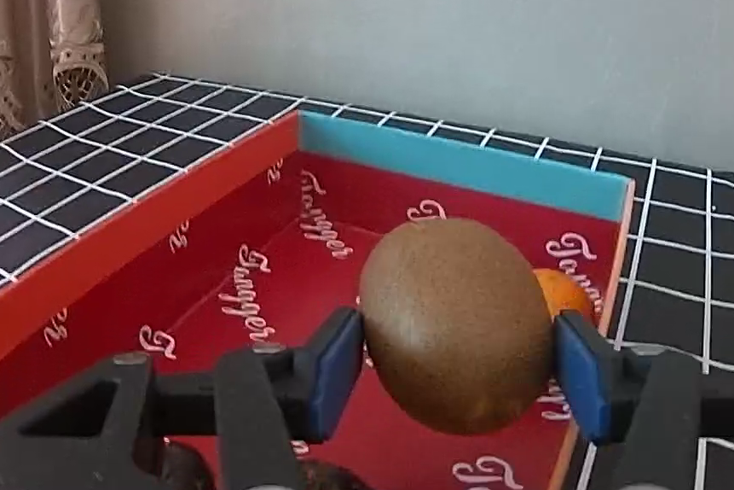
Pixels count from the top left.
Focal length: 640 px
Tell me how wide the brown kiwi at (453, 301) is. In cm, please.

3.7 cm

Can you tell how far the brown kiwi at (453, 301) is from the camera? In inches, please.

4.7 in

